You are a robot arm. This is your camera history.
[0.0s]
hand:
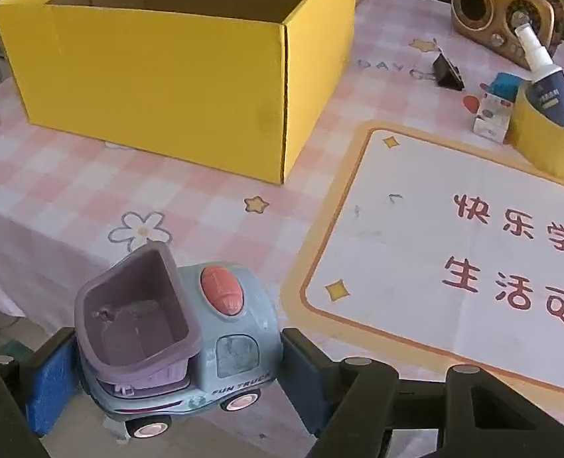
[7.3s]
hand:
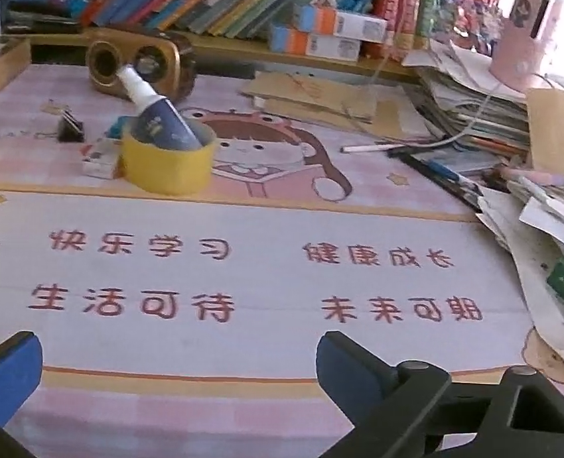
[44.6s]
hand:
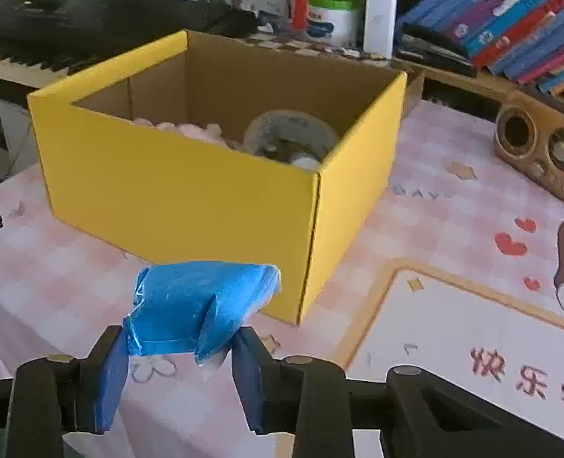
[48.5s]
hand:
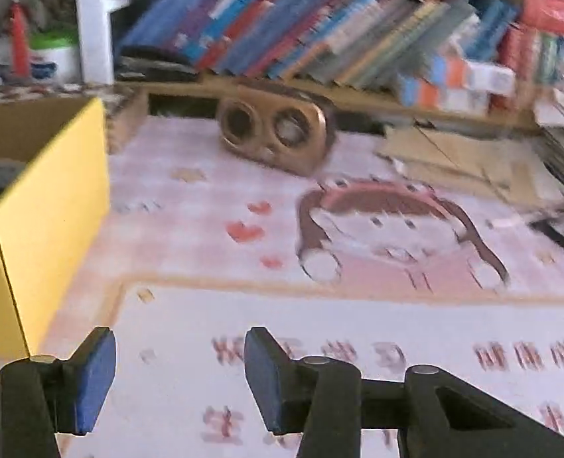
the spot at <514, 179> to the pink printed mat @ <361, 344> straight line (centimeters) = 39
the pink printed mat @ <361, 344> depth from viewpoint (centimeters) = 36
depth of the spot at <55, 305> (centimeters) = 34
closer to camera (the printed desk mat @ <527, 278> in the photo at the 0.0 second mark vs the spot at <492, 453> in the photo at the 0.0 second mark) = spot at <492, 453> in the photo at the 0.0 second mark
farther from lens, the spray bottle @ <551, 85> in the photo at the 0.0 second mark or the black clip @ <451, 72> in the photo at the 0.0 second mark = black clip
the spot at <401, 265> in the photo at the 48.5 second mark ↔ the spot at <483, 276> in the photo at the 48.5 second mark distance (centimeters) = 8
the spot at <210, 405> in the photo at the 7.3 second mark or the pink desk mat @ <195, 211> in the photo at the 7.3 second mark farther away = pink desk mat @ <195, 211> in the photo at the 7.3 second mark
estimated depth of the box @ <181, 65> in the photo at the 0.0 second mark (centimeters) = 30
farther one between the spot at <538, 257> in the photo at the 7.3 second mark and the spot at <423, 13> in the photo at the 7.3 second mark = spot at <423, 13> in the photo at the 7.3 second mark
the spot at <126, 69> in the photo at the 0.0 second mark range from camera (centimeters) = 31
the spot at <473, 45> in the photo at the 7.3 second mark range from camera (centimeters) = 78
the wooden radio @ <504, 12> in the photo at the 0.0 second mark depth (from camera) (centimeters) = 49
